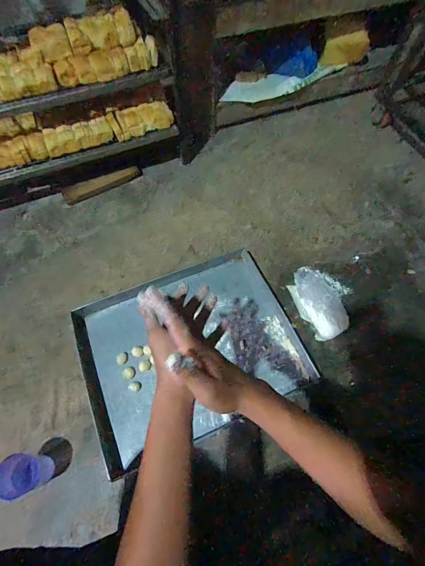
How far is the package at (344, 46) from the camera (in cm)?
110.1
